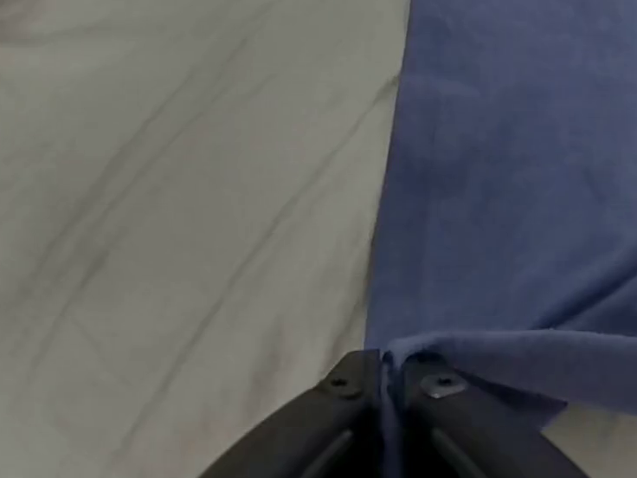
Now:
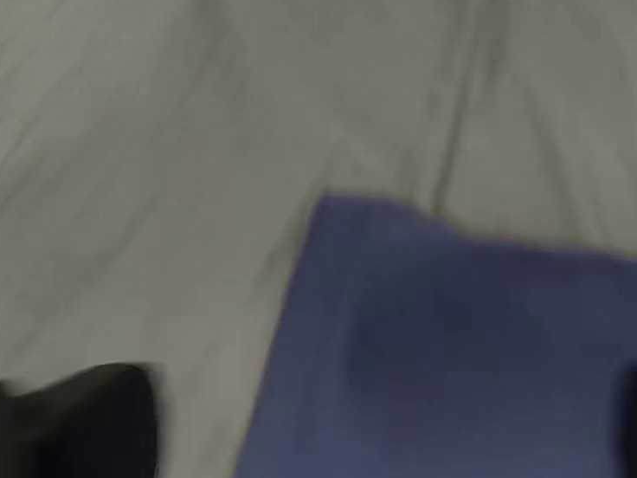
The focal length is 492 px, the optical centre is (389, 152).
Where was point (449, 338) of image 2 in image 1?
out of view
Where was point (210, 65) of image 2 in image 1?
out of view
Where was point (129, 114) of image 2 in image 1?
out of view
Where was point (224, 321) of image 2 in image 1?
out of view
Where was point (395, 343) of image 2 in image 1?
out of view
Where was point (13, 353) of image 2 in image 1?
out of view
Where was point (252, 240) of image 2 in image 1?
out of view
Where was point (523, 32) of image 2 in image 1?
out of view
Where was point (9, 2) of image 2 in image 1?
out of view
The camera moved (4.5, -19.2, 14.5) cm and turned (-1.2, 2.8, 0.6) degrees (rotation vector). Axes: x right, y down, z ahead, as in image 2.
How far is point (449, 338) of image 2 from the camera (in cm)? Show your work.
In image 1: out of view, so can't triangulate
Depth by eye ≈ 16.8 cm
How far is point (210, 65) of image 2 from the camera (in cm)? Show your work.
In image 1: out of view, so can't triangulate
Depth by eye ≈ 22.7 cm
